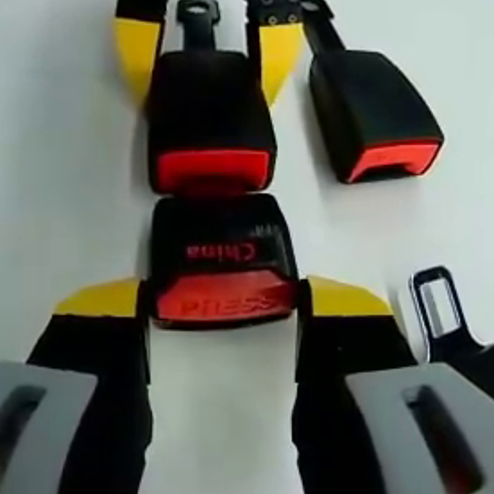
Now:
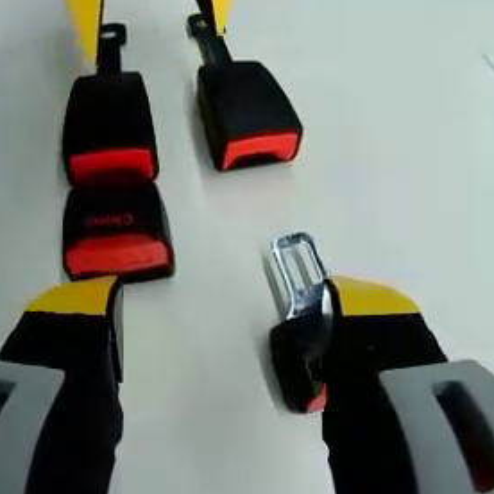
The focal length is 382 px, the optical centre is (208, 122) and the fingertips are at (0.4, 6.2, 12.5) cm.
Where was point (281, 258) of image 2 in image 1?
[418, 297]
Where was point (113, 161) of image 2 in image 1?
[219, 164]
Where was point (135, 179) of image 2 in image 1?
[243, 189]
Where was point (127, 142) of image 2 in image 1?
[235, 140]
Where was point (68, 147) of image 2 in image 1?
[155, 141]
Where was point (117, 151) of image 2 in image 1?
[223, 151]
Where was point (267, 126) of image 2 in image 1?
[406, 132]
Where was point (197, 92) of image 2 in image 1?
[311, 85]
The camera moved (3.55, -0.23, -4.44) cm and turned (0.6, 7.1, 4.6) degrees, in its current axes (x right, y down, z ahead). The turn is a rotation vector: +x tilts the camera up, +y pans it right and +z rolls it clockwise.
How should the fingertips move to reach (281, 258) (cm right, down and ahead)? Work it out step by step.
Match in image 1: (418, 297)
Lens distortion: too large to triangulate
Depth by eye ≈ 17.6 cm
Right of the camera ≈ 3.6 cm
Down from the camera ≈ 6.6 cm
Offset = (right, down, depth) − fingertips = (3.6, 6.6, 17.6) − (0.4, 6.2, 12.5) = (3.2, 0.4, 5.1) cm
Between the fingers? no
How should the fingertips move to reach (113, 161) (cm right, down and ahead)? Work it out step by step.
Match in image 1: (219, 164)
Lens distortion: small
With the camera's turn undone = (219, 164) rotated by (-0.6, -7.1, -4.6) degrees = (175, 169)
Shift in x = 175 − 113 = 62 px
Pixels from centre = 175 − 208 = -33 px
Depth = (focal length × move right − pixels from centre × move ahead) ÷ shift = (382 × 3.55 − (-33) × (-4.44)) ÷ 62 = (1356.1 − 146.52) ÷ 62 = 1209.58 ÷ 62 = 19.5 cm
Right of the camera = (x − centre x) × depth ÷ focal length = (113 − 208) × 19.5 ÷ 382 = -4.8 cm
Down from the camera = (y − centre y) × depth ÷ focal length = (161 − 122) × 19.5 ÷ 382 = 2.0 cm
Offset = (right, down, depth) − fingertips = (-4.8, 2.0, 19.5) − (0.4, 6.2, 12.5) = (-5.2, -4.2, 7.0) cm
Between the fingers? no
